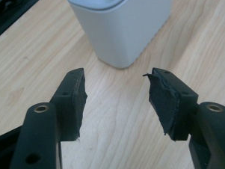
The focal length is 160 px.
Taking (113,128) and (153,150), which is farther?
(113,128)

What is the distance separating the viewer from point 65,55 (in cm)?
29.7

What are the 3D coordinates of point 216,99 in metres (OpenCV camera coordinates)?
(0.127, 0.018, 0.203)

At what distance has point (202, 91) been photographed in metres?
0.211

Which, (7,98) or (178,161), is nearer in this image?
(178,161)

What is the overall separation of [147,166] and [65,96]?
0.150 metres

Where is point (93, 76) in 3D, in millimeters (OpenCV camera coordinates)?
(-32, -13, 260)

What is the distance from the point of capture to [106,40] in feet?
0.662

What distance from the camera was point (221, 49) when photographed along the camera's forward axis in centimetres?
23.4

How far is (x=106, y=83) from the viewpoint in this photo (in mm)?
248

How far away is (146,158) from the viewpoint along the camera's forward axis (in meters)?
0.188

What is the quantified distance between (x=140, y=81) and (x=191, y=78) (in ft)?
0.225

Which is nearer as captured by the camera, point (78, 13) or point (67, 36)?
point (78, 13)

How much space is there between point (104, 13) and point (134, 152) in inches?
6.25

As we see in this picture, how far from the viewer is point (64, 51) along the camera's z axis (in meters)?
0.302

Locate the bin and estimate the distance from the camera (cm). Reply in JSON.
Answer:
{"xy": [120, 27], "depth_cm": 18.1}

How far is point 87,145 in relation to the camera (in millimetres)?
210

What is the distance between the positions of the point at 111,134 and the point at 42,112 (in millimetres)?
152
